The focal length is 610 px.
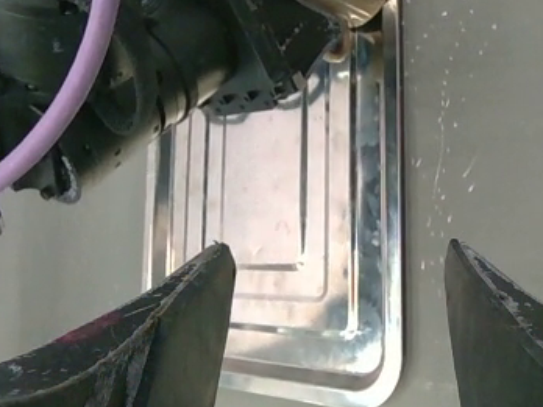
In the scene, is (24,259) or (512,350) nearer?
(512,350)

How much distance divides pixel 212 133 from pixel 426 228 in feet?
0.71

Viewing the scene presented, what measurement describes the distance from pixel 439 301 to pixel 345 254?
7.5 cm

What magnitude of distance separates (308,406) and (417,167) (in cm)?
17.9

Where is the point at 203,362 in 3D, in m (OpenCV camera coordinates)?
(-0.013, 0.030, 0.121)

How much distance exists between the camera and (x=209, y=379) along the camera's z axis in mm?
126

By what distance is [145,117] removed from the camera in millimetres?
262

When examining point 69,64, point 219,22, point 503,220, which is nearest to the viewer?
point 69,64

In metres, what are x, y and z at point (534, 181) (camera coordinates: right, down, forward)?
(0.144, -0.012, 0.319)

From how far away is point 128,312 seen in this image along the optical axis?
0.10 meters

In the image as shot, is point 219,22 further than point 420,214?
No

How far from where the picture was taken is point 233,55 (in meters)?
0.30

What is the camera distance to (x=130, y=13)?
0.715 feet

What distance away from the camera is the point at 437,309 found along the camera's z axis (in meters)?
0.36

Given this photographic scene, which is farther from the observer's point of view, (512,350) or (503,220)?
(503,220)

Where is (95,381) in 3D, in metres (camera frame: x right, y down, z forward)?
(-0.020, 0.020, 0.074)

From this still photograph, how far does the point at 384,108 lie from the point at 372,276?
0.11 m

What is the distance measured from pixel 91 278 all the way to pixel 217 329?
514 millimetres

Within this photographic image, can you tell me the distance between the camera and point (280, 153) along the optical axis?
45.6 cm

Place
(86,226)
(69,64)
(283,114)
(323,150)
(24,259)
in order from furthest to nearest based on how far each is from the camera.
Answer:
(24,259) → (86,226) → (283,114) → (323,150) → (69,64)

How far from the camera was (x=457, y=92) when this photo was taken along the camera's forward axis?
1.169 ft

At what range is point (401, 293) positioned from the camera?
0.37 meters

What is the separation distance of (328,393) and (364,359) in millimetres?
34
